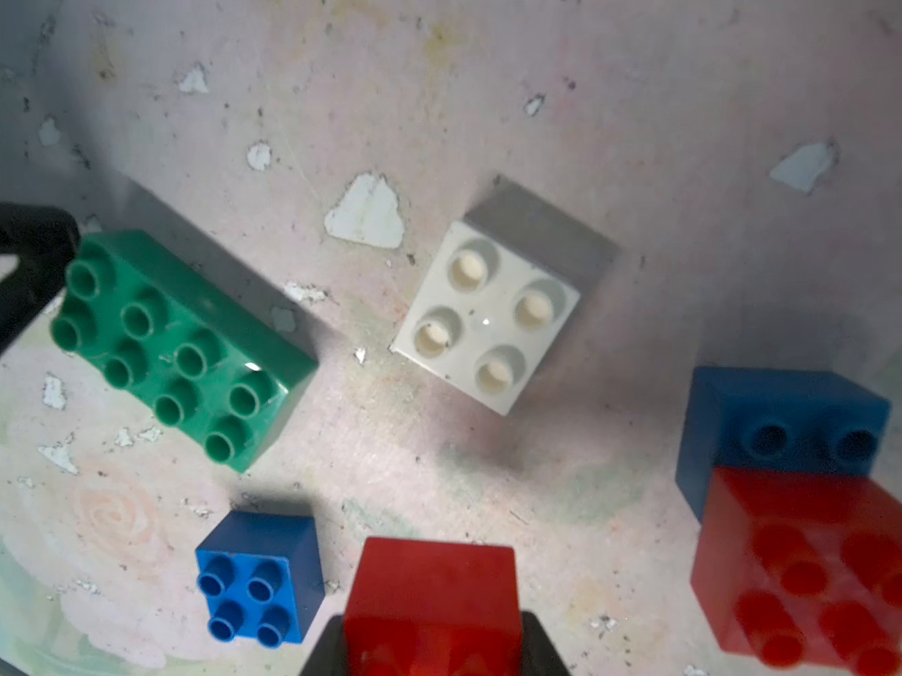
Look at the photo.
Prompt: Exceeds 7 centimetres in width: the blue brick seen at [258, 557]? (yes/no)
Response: no

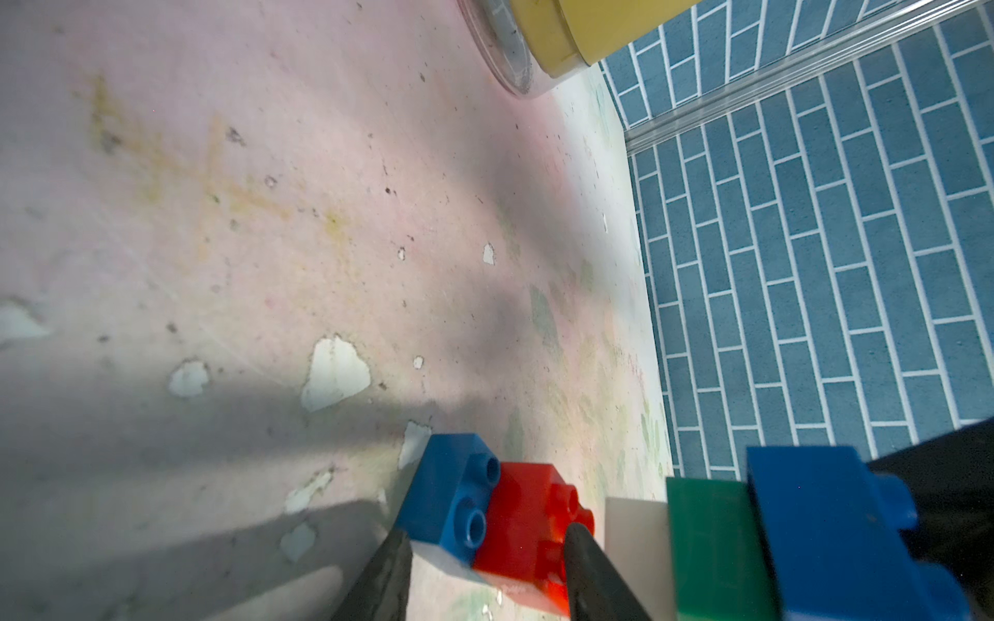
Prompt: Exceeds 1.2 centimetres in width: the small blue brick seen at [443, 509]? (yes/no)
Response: yes

